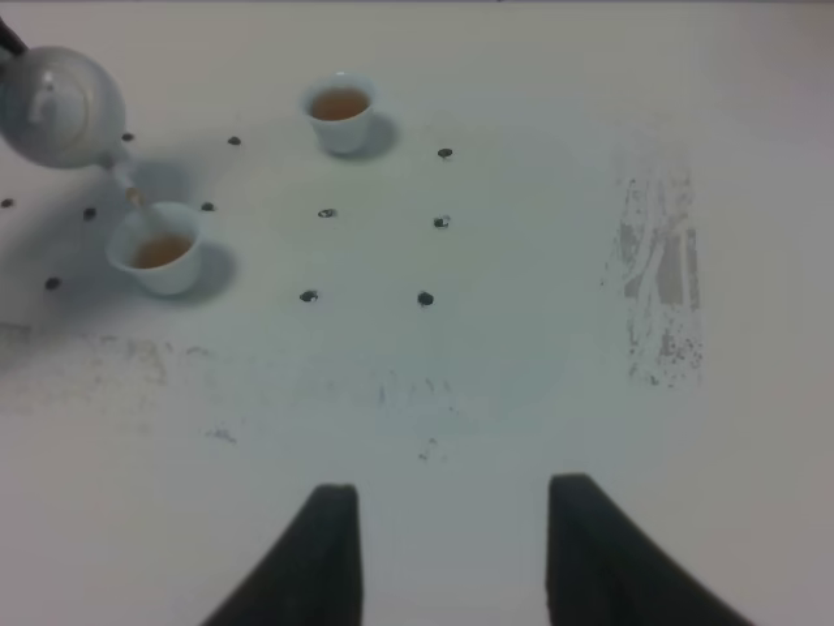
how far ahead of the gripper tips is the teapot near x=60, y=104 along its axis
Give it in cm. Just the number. 35.2
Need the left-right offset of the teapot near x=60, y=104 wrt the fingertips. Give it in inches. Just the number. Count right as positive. -7.9
